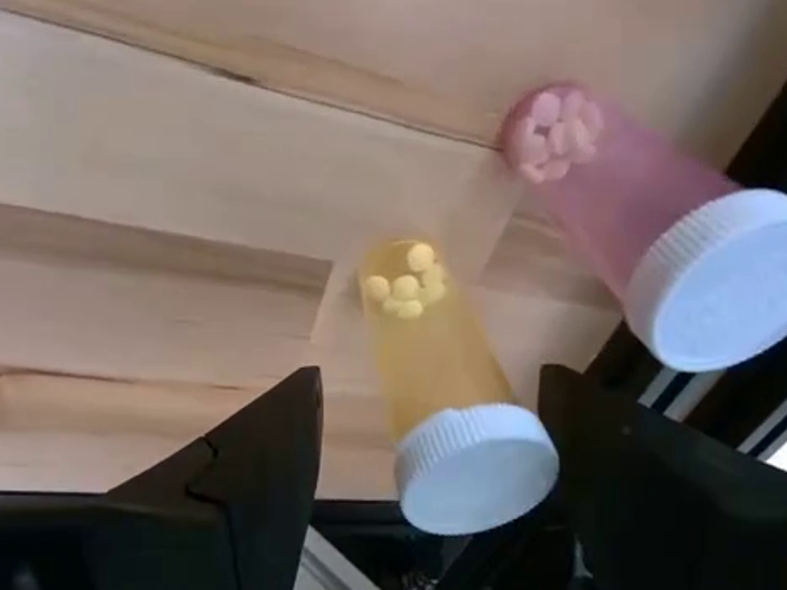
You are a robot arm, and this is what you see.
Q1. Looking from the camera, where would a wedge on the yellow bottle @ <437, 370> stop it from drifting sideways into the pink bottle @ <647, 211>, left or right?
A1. right

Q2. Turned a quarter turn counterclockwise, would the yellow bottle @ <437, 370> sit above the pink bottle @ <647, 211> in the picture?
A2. no

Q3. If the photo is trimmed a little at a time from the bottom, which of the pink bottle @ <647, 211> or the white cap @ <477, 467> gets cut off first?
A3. the white cap

